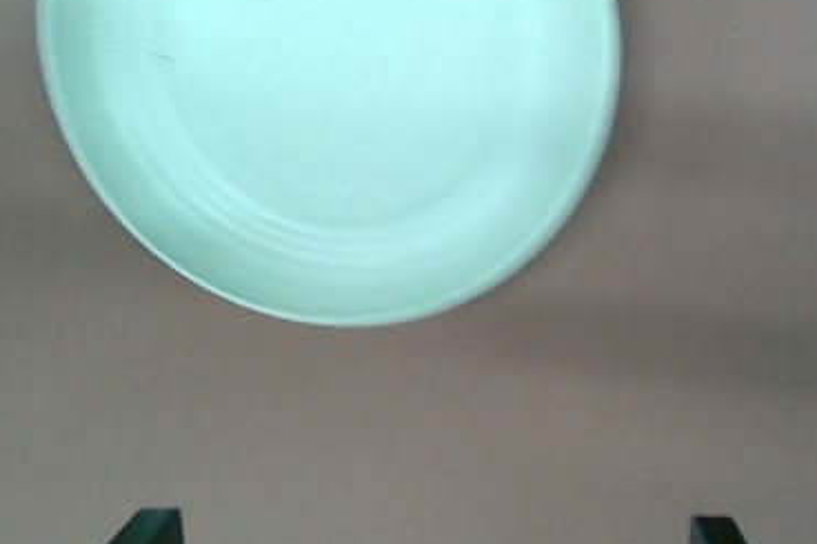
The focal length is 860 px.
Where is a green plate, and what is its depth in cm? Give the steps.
Location: (329, 14)
Edge pixels: (41, 31), (618, 31)
Apparent size = 618 - 41 = 577 px
Physical size ~ 23.2 cm
Depth = focal length * physical size / apparent size = 860 * 23.2 / 577 = 34.6 cm
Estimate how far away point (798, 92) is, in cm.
35.8
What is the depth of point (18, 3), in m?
0.362
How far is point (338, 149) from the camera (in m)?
0.368
